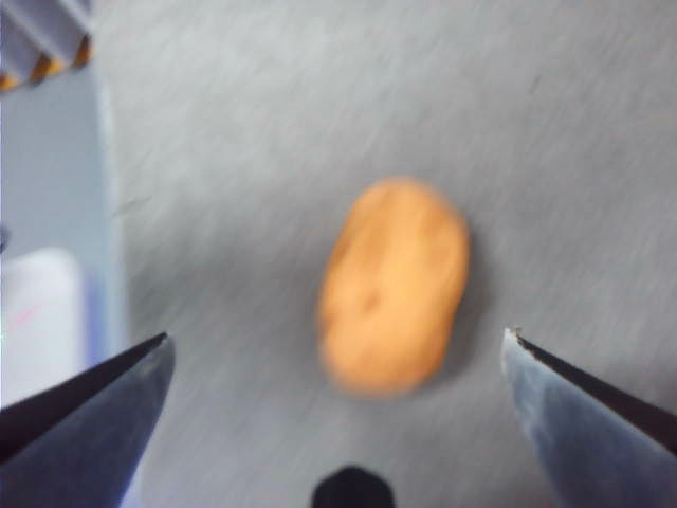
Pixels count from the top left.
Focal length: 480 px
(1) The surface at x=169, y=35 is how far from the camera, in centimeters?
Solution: 31.2
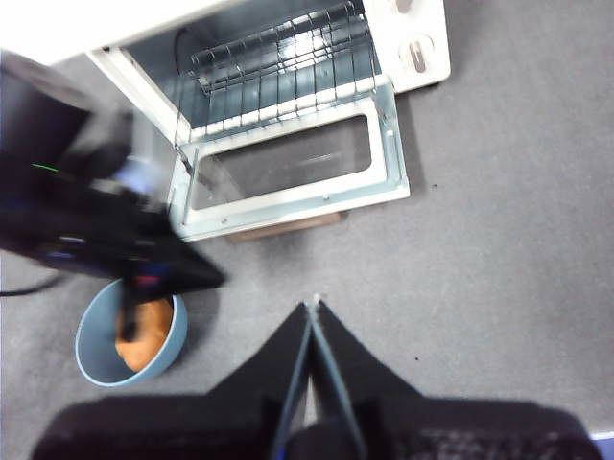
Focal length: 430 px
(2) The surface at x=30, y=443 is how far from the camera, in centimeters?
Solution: 47.3
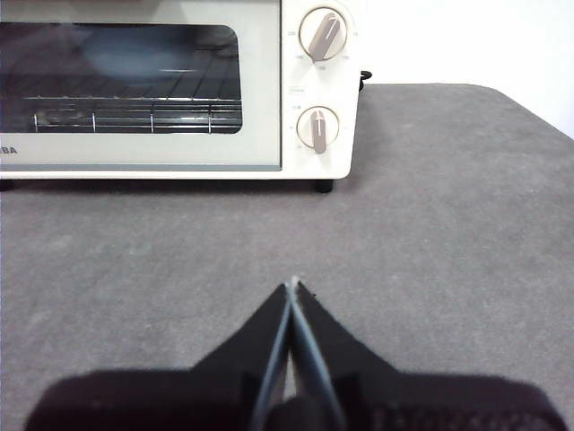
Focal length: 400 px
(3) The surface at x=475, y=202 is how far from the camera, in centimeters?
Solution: 41.2
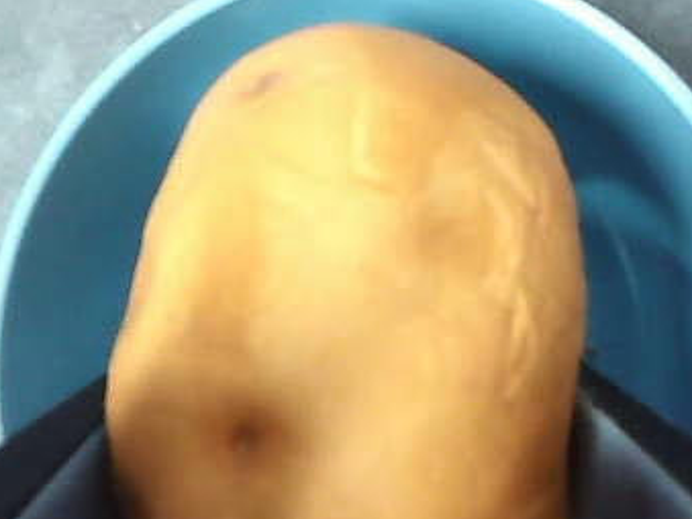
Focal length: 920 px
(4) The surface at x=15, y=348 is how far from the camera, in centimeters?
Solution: 15.4
